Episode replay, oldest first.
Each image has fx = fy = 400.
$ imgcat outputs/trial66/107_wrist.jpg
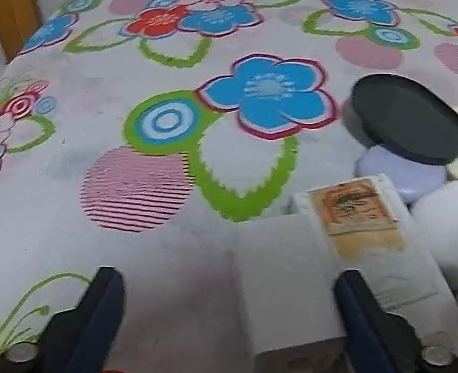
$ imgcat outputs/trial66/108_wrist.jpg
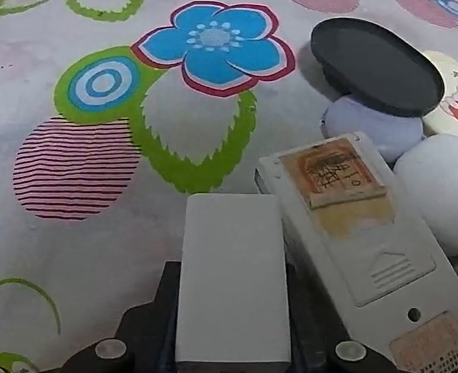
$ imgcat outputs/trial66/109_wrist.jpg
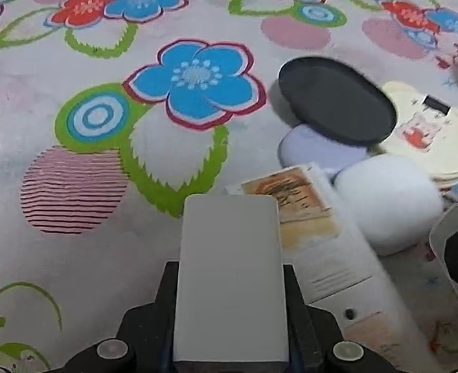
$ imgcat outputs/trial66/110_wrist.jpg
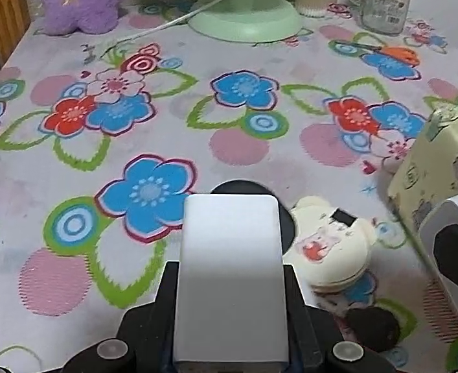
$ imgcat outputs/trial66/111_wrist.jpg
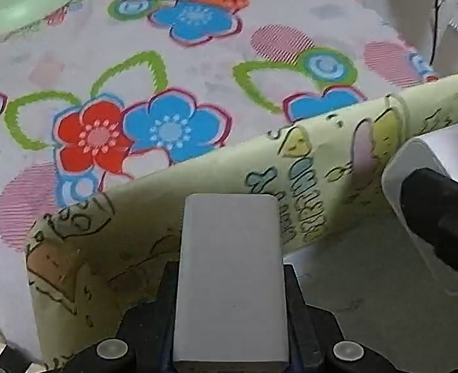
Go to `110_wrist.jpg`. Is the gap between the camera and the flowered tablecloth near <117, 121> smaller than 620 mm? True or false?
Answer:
true
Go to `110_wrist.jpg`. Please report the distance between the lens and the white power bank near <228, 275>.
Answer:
I'd estimate 93 mm.
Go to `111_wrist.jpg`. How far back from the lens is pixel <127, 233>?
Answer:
I'd say 121 mm.
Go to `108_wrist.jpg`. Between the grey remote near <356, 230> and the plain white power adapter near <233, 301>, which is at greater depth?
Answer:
I'd go with the grey remote.
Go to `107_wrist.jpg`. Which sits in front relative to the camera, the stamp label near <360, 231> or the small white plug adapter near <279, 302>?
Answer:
That's the small white plug adapter.
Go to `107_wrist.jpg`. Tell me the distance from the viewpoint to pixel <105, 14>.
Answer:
The camera is 349 mm from pixel <105, 14>.
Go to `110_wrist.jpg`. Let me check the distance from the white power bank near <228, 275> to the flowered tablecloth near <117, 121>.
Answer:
roughly 327 mm
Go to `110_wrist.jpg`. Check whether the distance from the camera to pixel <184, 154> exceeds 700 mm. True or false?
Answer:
false
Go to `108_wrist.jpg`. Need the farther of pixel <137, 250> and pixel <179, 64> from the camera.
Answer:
It would be pixel <179, 64>.
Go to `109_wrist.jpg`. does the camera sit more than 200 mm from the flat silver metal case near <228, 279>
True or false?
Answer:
false
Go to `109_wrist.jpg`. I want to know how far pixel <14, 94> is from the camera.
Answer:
I'd say 229 mm.
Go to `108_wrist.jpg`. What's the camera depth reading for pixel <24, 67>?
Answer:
It's roughly 196 mm from the lens.
